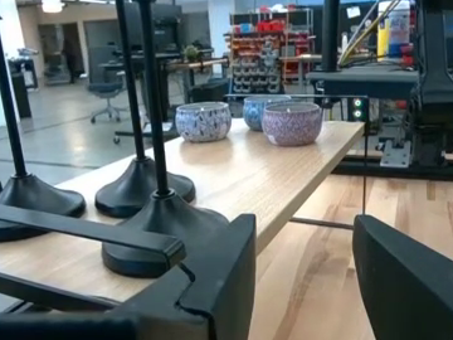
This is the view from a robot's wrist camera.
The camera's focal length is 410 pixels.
<question>Planning a pinch grasp: is the blue-patterned tealight cup at [203, 117] narrower than the 72 millimetres finger gap?</question>
<answer>Yes.</answer>
<question>Measure the blue-patterned tealight cup at [203, 117] for me, longest side. Report lengths in millimeters. No need to be exact. Digits only.</question>
<answer>65</answer>
<question>The black candle stick holder at [121, 198] or the blue-patterned tealight cup at [203, 117], which one's closer?</question>
<answer>black candle stick holder</answer>
